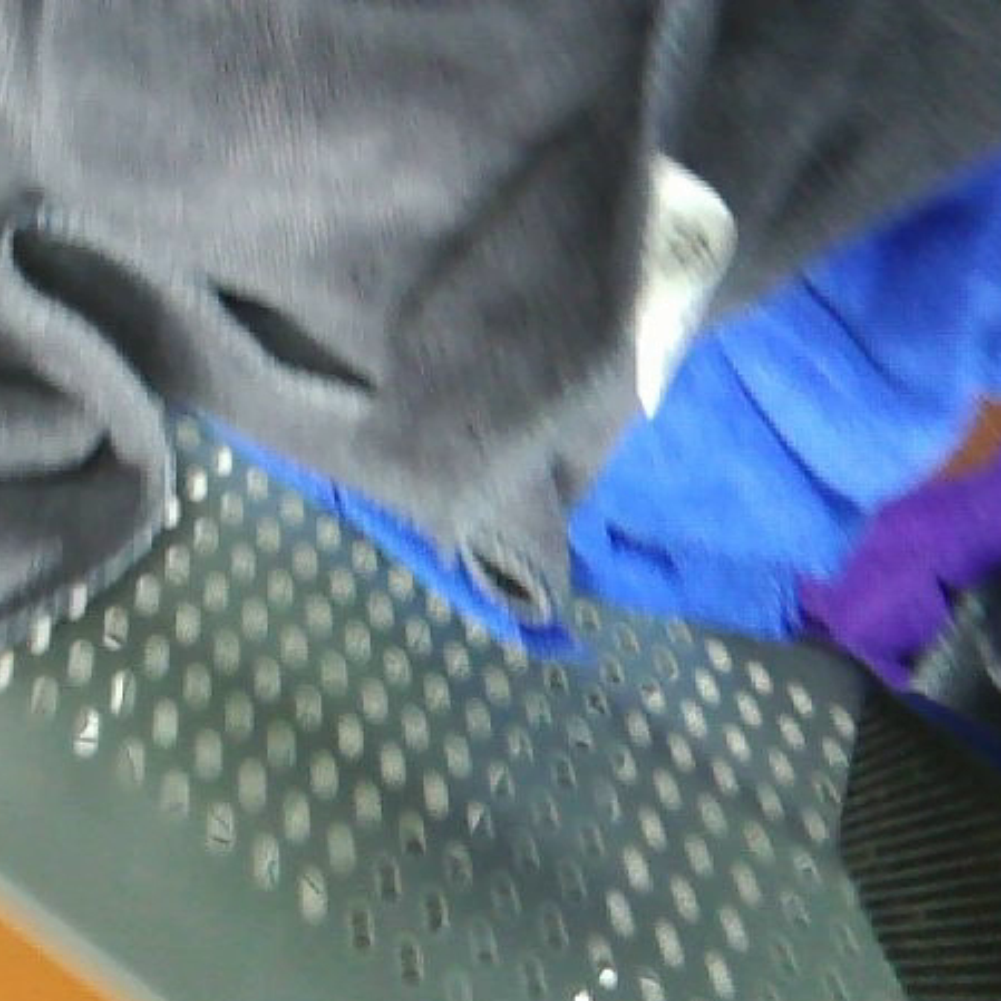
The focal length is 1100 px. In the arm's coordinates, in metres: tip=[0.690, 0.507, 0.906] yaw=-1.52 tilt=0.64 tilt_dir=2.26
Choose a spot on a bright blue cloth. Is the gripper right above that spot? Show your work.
Bright blue cloth: pixel (821, 446)
Where the gripper would land: (718, 335)
Gap right in the picture ≈ 0.022 m
Gap up in the picture ≈ -0.019 m
Picture right, in the arm's axes = (cos(yaw), sin(yaw)) = (cos(-1.52), sin(-1.52)) = (0.051, -0.999)
Picture up, in the arm's axes = (-sin(yaw), cos(yaw)) = (0.999, 0.051)
Move = gap right * picture right + gap up * picture up = 0.022 * (0.051, -0.999) + (-0.019) * (0.999, 0.051) = (-0.018, -0.023) m
Target = tip + move = (0.690, 0.507) + (-0.018, -0.023) = (0.672, 0.484) m
Length of the move = sqrt((-0.018)^2 + (-0.023)^2) = 0.029 m
Lined up (within 0.02 m)? 0.029 >= 0.02, so no
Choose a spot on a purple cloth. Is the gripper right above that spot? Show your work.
Purple cloth: pixel (955, 547)
Where the gripper would land: (718, 335)
Gap right in the picture ≈ 0.051 m
Gap up in the picture ≈ -0.055 m
Picture right, in the arm's axes = (cos(yaw), sin(yaw)) = (cos(-1.52), sin(-1.52)) = (0.051, -0.999)
Picture up, in the arm's axes = (-sin(yaw), cos(yaw)) = (0.999, 0.051)
Move = gap right * picture right + gap up * picture up = 0.051 * (0.051, -0.999) + (-0.055) * (0.999, 0.051) = (-0.052, -0.054) m
Target = tip + move = (0.690, 0.507) + (-0.052, -0.054) = (0.638, 0.453) m
Length of the move = sqrt((-0.052)^2 + (-0.054)^2) = 0.075 m
Lined up (within 0.02 m)? 0.075 >= 0.02, so no
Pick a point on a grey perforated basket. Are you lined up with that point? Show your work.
Grey perforated basket: pixel (442, 781)
Where the gripper would land: (718, 335)
Gap right in the picture ≈ -0.021 m
Gap up in the picture ≈ -0.087 m
Picture right, in the arm's axes = (cos(yaw), sin(yaw)) = (cos(-1.52), sin(-1.52)) = (0.051, -0.999)
Picture up, in the arm's axes = (-sin(yaw), cos(yaw)) = (0.999, 0.051)
Move = gap right * picture right + gap up * picture up = -0.021 * (0.051, -0.999) + (-0.087) * (0.999, 0.051) = (-0.088, 0.017) m
Target = tip + move = (0.690, 0.507) + (-0.088, 0.017) = (0.602, 0.524) m
Length of the move = sqrt((-0.088)^2 + 0.017^2) = 0.090 m
Lined up (within 0.02 m)? 0.090 >= 0.02, so no
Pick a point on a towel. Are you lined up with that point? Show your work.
Towel: pixel (266, 248)
Where the gripper would land: (718, 335)
Gap right in the picture ≈ -0.078 m
Gap up in the picture ≈ 0.002 m
Picture right, in the arm's axes = (cos(yaw), sin(yaw)) = (cos(-1.52), sin(-1.52)) = (0.051, -0.999)
Picture up, in the arm's axes = (-sin(yaw), cos(yaw)) = (0.999, 0.051)
Move = gap right * picture right + gap up * picture up = -0.078 * (0.051, -0.999) + 0.002 * (0.999, 0.051) = (-0.002, 0.078) m
Target = tip + move = (0.690, 0.507) + (-0.002, 0.078) = (0.688, 0.585) m
Length of the move = sqrt((-0.002)^2 + 0.078^2) = 0.078 m
Lined up (within 0.02 m)? 0.078 >= 0.02, so no
